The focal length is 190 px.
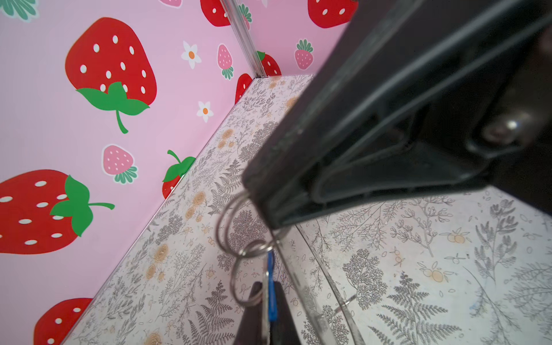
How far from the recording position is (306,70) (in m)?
0.674

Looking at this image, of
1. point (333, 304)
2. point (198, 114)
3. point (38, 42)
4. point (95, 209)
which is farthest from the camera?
point (198, 114)

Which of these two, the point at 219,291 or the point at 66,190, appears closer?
the point at 219,291

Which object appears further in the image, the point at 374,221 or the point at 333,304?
the point at 374,221

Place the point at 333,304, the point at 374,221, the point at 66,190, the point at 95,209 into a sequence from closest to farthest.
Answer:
the point at 333,304 → the point at 374,221 → the point at 66,190 → the point at 95,209

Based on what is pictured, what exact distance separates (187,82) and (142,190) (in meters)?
0.319

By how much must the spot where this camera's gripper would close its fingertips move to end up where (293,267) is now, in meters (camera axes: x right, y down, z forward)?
(0.042, 0.081, 0.221)

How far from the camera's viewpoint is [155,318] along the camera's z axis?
0.381 m

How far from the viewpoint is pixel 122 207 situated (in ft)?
1.674

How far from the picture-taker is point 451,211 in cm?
27.9

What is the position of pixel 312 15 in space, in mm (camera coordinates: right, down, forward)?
(122, -426, 528)

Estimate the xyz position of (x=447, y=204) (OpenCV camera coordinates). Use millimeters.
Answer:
(266, 32, 285)

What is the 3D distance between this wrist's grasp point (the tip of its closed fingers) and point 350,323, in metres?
0.239

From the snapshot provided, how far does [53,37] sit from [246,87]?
509 mm

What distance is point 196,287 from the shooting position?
37.9 centimetres

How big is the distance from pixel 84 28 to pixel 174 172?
346 millimetres

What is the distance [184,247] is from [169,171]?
0.816ft

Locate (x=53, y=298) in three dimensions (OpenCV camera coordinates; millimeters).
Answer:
(-491, 250, 440)

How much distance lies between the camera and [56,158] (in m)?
0.400

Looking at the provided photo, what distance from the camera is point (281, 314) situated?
71 millimetres

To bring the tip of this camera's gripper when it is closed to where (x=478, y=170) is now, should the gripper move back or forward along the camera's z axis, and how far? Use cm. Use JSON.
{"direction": "back", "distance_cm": 3.8}

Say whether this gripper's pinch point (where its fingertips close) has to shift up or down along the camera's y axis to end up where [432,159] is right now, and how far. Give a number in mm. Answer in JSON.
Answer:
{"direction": "up", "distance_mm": 57}

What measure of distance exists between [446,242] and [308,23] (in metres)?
0.589

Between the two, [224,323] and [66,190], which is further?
[66,190]

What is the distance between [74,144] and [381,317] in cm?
63.8

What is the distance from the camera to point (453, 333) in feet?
0.722

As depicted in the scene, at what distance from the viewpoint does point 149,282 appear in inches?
16.95
